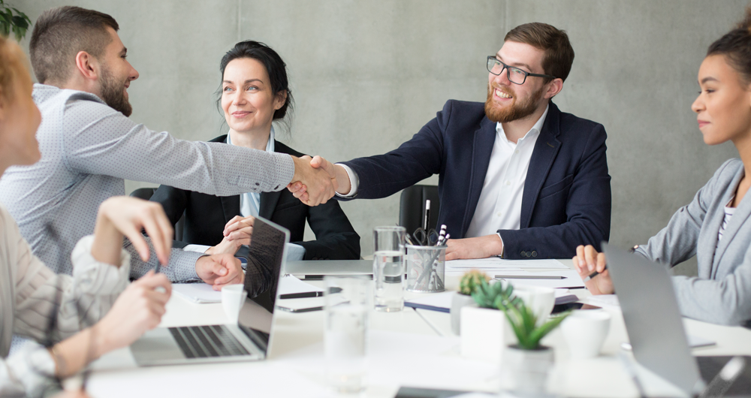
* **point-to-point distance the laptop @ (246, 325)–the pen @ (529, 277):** 2.2 feet.
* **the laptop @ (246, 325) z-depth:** 4.0 feet.
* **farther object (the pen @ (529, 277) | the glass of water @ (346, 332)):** The pen.
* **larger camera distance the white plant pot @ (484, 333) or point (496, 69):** Point (496, 69).
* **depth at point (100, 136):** 4.9 feet.
